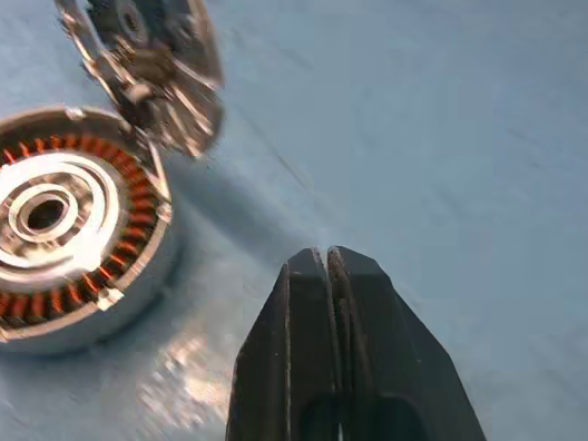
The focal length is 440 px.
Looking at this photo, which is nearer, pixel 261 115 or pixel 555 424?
pixel 555 424

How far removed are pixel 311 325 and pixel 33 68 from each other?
246 millimetres

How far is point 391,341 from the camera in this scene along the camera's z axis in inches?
2.67

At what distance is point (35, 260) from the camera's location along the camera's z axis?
15.4cm

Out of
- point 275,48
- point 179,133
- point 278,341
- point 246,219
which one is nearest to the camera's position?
point 278,341

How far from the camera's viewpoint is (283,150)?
0.22m

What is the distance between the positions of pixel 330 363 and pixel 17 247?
14.0 cm

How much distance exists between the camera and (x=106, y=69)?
157 mm

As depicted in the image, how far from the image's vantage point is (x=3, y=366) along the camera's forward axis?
0.526 feet

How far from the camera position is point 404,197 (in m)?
0.21

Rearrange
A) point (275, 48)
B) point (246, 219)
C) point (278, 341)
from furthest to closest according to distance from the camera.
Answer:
1. point (275, 48)
2. point (246, 219)
3. point (278, 341)

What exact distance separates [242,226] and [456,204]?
4.00 inches

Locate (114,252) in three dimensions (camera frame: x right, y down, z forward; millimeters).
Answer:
(-66, 12, 158)

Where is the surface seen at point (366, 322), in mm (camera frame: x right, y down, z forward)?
(11, 16, 70)

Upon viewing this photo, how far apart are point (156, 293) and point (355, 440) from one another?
0.430ft

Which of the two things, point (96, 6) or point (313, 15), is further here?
point (313, 15)

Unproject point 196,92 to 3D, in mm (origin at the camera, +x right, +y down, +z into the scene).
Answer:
(-28, -37, 126)

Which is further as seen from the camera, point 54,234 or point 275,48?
point 275,48

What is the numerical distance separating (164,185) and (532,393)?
0.16 meters

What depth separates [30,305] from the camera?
0.491ft

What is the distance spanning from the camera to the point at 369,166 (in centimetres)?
22.0

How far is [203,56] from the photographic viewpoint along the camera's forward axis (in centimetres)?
11.6

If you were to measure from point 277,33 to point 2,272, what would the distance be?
19.5cm
